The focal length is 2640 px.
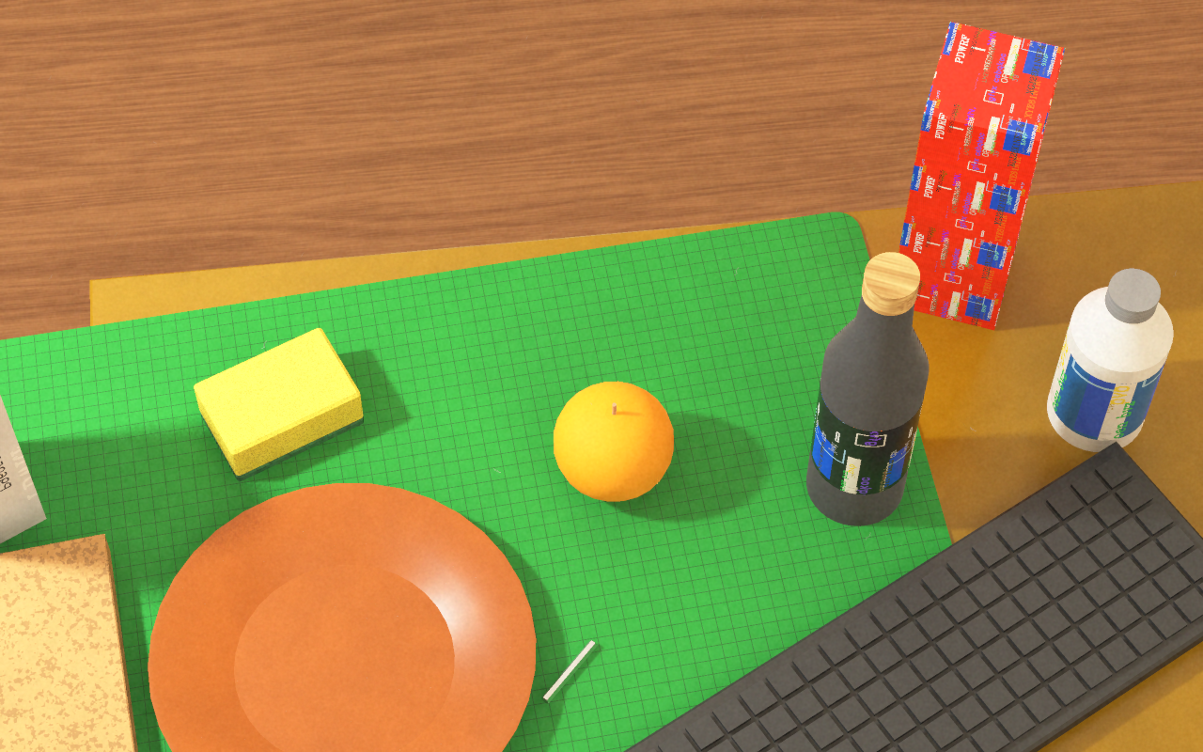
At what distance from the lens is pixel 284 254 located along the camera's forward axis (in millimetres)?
2641

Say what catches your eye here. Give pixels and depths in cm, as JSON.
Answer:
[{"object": "plate", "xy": [343, 631], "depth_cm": 155.6}]

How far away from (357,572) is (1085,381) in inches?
17.68

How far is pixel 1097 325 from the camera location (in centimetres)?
154.4

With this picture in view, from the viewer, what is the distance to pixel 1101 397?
157.4 cm

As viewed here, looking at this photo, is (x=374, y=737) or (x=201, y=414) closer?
(x=374, y=737)

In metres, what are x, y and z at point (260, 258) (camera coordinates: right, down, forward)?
(-0.341, -0.117, 2.638)

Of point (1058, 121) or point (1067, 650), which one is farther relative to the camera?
point (1058, 121)

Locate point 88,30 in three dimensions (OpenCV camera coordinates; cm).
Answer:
(-54.2, -36.5, 278.6)

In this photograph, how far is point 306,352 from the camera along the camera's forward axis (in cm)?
161.8

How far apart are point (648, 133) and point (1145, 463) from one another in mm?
1173

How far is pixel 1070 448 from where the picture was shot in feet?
5.345

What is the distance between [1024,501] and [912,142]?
1.169m

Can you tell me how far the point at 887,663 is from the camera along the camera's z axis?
153.3 centimetres

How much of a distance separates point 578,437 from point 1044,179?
1246mm

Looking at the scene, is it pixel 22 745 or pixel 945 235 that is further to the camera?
pixel 945 235

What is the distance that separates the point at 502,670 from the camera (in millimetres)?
1533

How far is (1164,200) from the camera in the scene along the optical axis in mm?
1726
